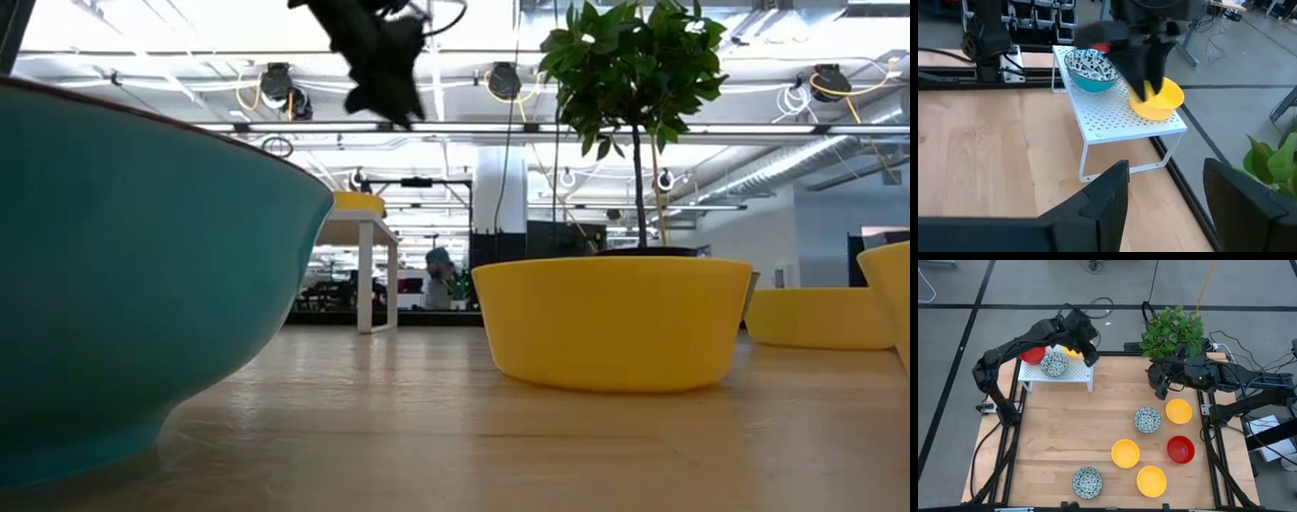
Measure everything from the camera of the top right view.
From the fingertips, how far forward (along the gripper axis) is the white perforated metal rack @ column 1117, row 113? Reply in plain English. To be level with the white perforated metal rack @ column 1117, row 113, the gripper must still advance 14.4 inches.
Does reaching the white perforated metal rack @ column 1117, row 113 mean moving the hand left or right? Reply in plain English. Relative to my fingers, the white perforated metal rack @ column 1117, row 113 is on my left.
